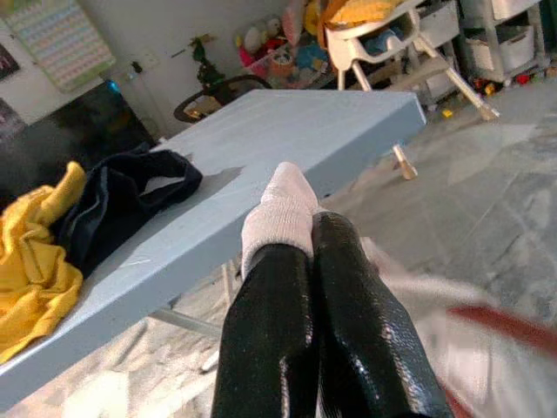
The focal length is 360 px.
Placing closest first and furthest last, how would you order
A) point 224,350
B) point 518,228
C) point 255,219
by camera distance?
point 224,350
point 255,219
point 518,228

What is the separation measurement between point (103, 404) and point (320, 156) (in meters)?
1.36

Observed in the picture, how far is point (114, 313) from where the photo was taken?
412 millimetres

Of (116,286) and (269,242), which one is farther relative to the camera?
(116,286)

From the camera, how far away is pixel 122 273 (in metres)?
0.45

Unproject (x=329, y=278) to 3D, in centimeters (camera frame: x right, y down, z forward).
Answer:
(0.9, 1.3, 6.6)

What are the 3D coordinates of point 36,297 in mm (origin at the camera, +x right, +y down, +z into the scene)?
(-306, 112, 432)

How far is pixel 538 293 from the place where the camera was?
2.848ft

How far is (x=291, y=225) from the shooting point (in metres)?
0.08

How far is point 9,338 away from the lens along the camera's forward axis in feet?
1.35

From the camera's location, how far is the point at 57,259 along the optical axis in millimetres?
465

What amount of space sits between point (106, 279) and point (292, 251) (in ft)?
1.50

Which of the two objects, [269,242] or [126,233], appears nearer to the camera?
[269,242]

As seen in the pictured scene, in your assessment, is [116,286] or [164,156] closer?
[116,286]

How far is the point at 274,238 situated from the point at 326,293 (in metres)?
0.02

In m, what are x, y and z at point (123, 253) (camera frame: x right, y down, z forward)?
(-0.227, 0.066, 0.497)

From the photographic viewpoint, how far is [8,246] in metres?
0.44

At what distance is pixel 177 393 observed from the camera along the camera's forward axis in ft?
3.81

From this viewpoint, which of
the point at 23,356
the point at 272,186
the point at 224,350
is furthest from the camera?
the point at 23,356

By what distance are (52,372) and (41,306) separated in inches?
3.23

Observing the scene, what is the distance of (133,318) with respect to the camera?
1.380 ft

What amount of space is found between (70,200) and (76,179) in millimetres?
32

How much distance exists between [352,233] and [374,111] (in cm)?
42.9
